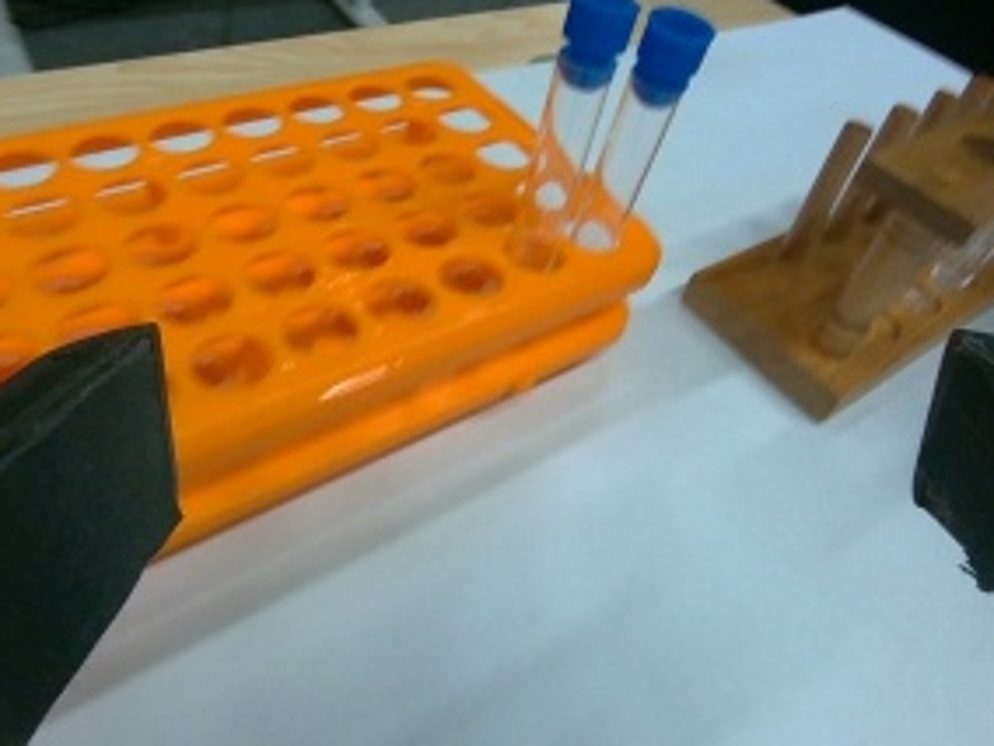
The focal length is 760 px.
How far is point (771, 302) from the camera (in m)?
0.274
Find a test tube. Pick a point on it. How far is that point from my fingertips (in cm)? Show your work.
Where the fingertips would meet: pixel (537, 377), depth ≈ 11.4 cm
Test tube: pixel (677, 36), depth ≈ 17.5 cm
Forward = object depth − fingertip depth = 17.5 − 11.4 = 6.1 cm
Right of the fingertips ≈ 3.8 cm
Down from the fingertips ≈ -7.4 cm
Distance = √(forward² + right² + down²) = √(6.1² + 3.8² + (-7.4)²) = 10.3 cm
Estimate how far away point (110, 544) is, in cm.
7.4
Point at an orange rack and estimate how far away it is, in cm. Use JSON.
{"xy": [278, 218], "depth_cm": 21.0}
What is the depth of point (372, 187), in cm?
23.3
